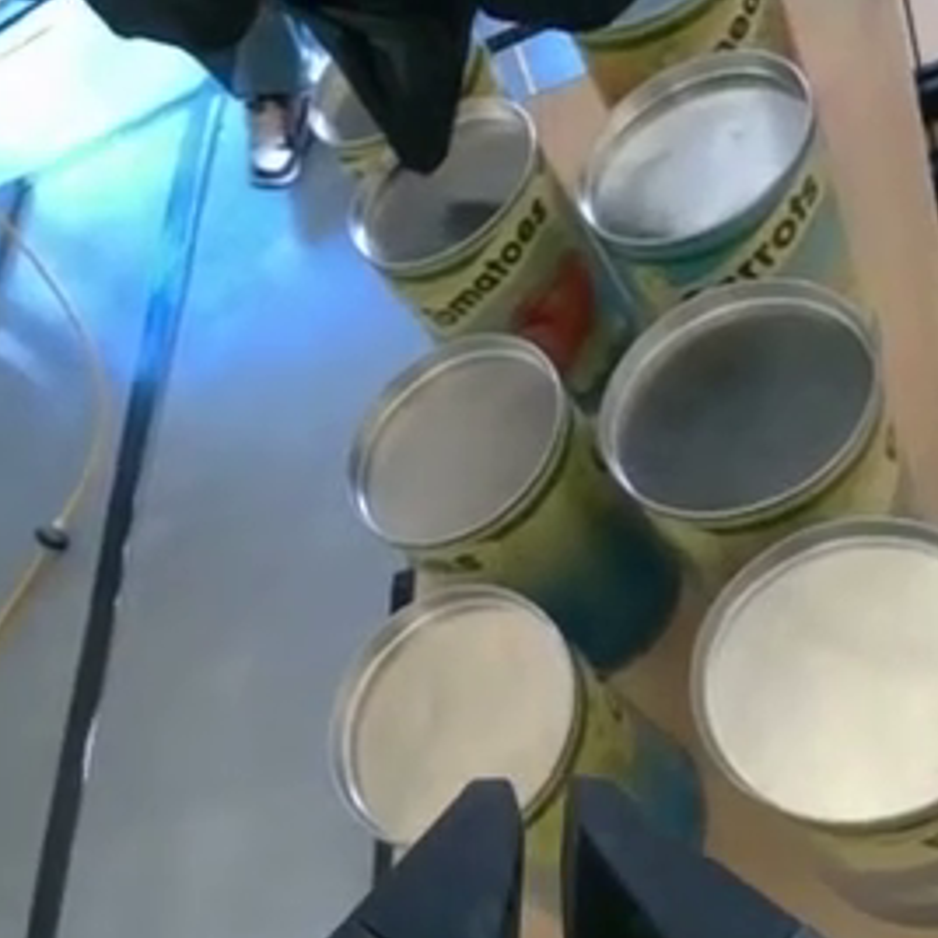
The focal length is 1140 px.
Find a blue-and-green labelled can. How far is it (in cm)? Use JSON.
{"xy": [484, 495], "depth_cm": 30.3}
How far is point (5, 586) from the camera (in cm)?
228.6
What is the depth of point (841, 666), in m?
0.238
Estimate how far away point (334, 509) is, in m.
1.902
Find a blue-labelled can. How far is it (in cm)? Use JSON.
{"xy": [470, 701], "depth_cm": 27.5}
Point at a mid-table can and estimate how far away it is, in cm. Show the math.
Location: (750, 449)
Edge pixels: (618, 480), (879, 369)
Span in the image = sqrt((879 - 618)^2 + (480 - 369)^2) = 284 px
True span: about 6.5 cm
Depth = focal length * true span / span in the image = 1140 * 6.5 / 284 = 26.1 cm
